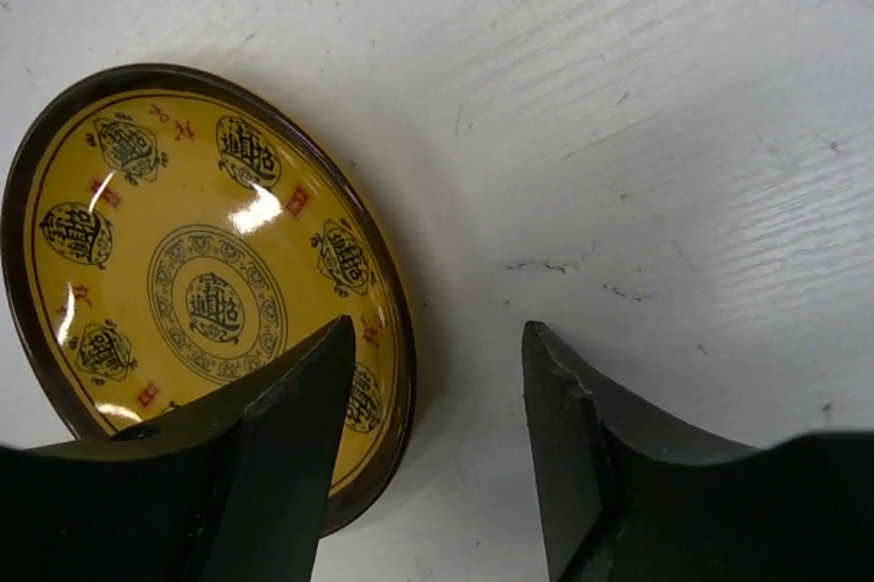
Q1. Tell me the distance from the viewpoint to the yellow-brown patterned plate at 202,285.
A1. roughly 18.0 centimetres

Q2. is the yellow-brown patterned plate at 202,285 left of the jaws
A2. yes

